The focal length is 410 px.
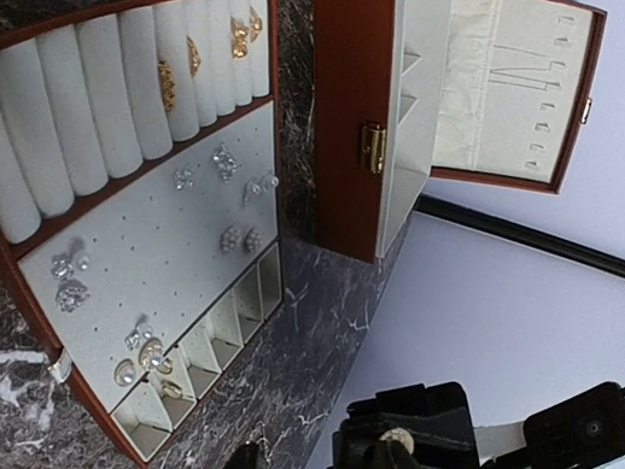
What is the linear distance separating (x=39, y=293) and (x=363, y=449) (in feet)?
0.369

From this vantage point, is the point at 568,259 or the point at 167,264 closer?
the point at 167,264

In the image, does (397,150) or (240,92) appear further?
(397,150)

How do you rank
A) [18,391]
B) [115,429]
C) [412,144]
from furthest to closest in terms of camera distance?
[412,144] → [115,429] → [18,391]

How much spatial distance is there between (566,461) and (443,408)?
66 mm

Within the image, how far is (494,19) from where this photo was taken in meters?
0.360

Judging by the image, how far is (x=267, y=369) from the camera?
1.208ft

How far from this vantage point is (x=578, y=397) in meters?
0.146

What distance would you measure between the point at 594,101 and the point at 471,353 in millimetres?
520

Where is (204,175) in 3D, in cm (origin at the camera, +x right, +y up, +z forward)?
(-4.7, 2.6, 17.6)

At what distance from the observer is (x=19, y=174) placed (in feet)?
0.324

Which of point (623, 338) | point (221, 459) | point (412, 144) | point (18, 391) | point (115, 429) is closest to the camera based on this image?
point (18, 391)

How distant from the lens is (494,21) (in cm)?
36.1

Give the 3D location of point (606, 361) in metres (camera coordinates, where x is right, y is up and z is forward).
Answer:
(0.606, -0.258, 0.677)

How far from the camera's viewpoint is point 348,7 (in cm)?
24.1

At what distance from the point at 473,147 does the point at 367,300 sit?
0.313m

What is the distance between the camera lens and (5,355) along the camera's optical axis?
125 mm

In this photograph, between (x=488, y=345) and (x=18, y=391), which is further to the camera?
(x=488, y=345)

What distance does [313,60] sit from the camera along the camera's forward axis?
0.276m

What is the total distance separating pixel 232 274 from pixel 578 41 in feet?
1.362

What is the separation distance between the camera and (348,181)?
1.062ft

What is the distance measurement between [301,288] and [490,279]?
58.2 cm

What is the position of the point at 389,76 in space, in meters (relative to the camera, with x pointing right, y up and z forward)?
(0.051, 0.104, 0.257)
